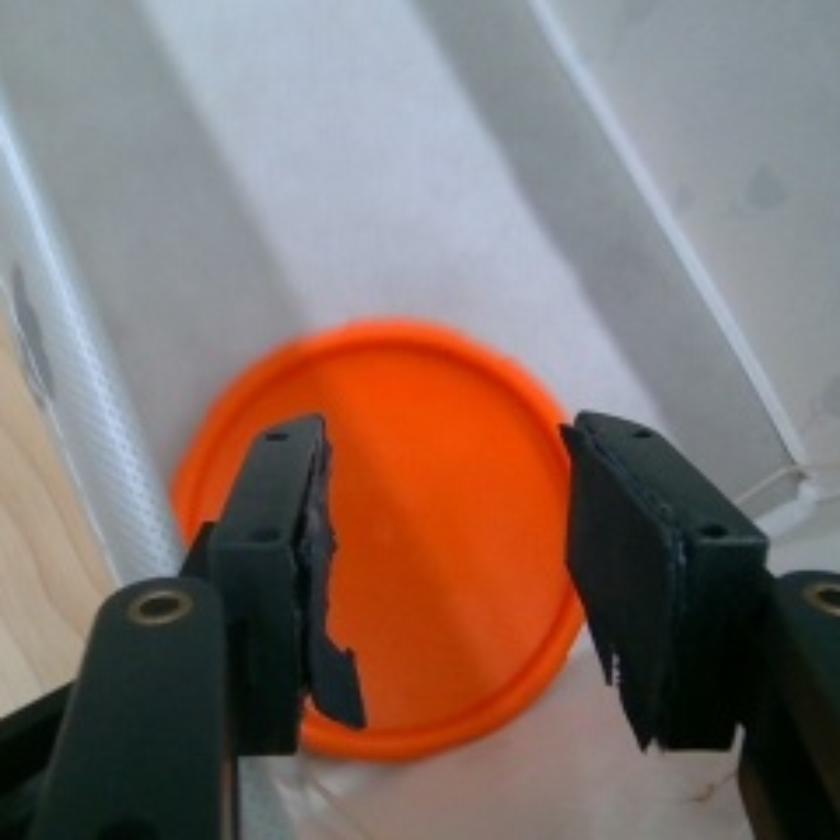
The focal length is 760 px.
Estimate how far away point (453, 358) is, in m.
0.300
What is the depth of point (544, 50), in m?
0.370
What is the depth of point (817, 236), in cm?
29.8
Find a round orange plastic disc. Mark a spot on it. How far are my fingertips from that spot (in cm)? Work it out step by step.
Where the fingertips would meet: pixel (447, 464), depth: about 11.2 cm
Round orange plastic disc: pixel (456, 617), depth: about 27.6 cm
Ahead = object depth - fingertip depth = 27.6 - 11.2 = 16.4 cm
Right of the fingertips: about 1.6 cm
Down from the fingertips: about 6.5 cm
Total distance = sqrt(ahead^2 + right^2 + down^2) = sqrt(16.4^2 + 1.6^2 + 6.5^2) = 17.7 cm
